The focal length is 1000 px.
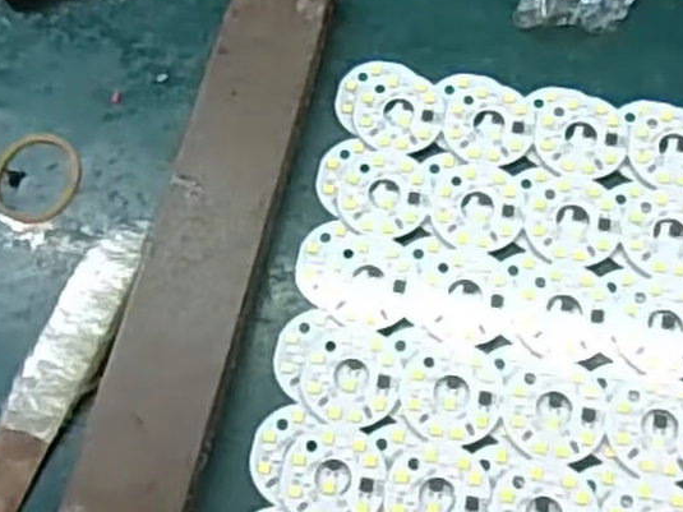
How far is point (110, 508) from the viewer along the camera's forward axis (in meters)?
0.29

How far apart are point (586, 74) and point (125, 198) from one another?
6.46 inches

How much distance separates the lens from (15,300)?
32.9cm

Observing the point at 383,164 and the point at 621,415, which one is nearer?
the point at 621,415

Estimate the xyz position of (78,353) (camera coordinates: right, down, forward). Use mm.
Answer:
(-82, 30, 315)

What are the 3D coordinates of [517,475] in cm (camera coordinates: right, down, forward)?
(5.2, 6.4, 29.8)

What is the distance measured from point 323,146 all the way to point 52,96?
0.329 ft

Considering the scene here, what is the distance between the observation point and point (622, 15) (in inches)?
13.69

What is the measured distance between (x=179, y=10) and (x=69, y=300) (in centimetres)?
11.7

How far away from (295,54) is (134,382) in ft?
0.40

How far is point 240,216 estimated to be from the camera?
32.0 centimetres

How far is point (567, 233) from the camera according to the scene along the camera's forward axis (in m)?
0.32

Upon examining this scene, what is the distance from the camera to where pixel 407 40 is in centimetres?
35.5

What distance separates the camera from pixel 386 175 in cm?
33.4

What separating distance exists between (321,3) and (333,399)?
0.14 meters

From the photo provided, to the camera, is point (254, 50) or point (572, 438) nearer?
point (572, 438)

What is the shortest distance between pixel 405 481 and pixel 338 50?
0.499 ft

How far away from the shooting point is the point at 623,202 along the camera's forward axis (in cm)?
32.5

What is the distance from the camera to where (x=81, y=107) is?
0.35m

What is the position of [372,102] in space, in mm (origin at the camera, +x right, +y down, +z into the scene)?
(11, -53, 343)
